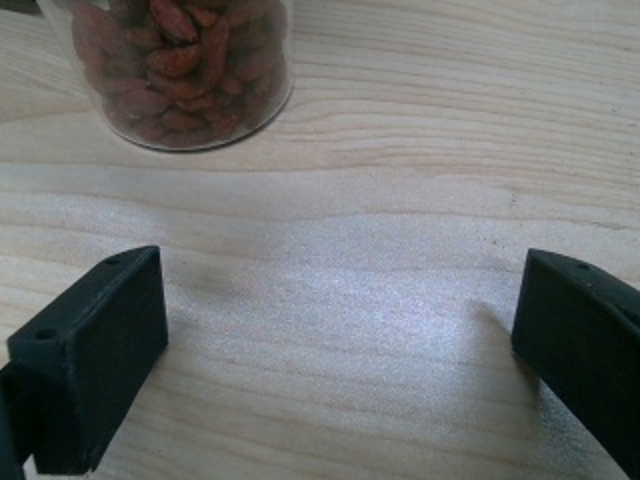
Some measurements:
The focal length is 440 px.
> What is the true 3D distance from the spot at (215, 231) to the spot at (621, 301)?
0.09m.
> How far would I have to move to get from the spot at (523, 355) to the spot at (379, 275) in a straight line?
0.04m.
> Depth reading at the spot at (215, 231)?
0.11m.
> Which is at less depth: the spot at (343, 41) or the spot at (523, 355)?
The spot at (523, 355).
> Tell me: the spot at (621, 301) or the spot at (133, 31), which is nearer the camera?
The spot at (621, 301).
> How far from the camera would you say the spot at (281, 147) is?
0.13m.
> I'm wondering how far the spot at (281, 147) is from the spot at (133, 31).
0.05m.
> More than 0.06m between the camera and the spot at (379, 275)?
Yes.
